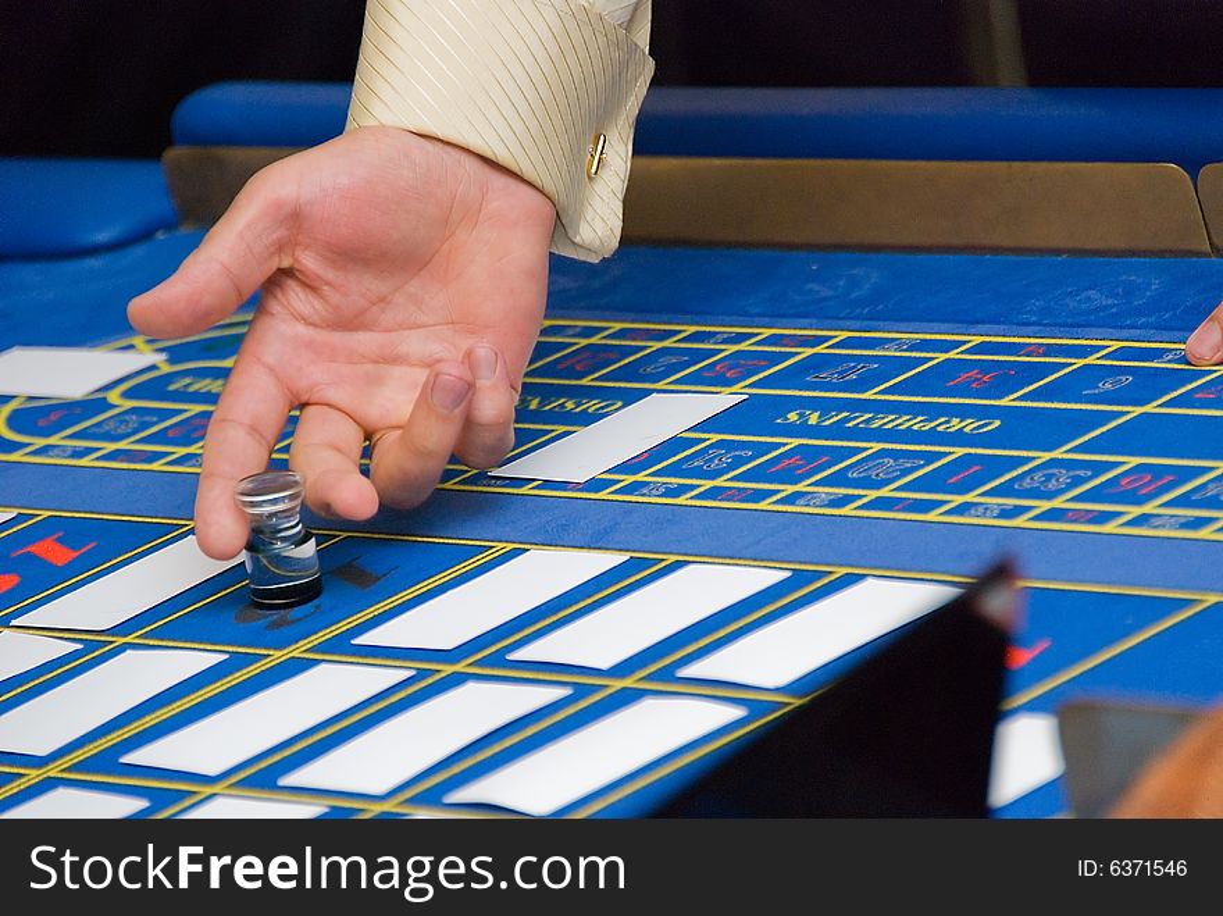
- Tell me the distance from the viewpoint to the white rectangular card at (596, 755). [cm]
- 89.7 cm
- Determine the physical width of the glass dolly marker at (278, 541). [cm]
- 2.6 cm
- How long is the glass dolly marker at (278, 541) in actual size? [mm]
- 53 mm
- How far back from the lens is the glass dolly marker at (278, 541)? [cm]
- 101.5 cm
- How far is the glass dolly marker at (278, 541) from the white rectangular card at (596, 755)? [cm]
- 18.4 cm
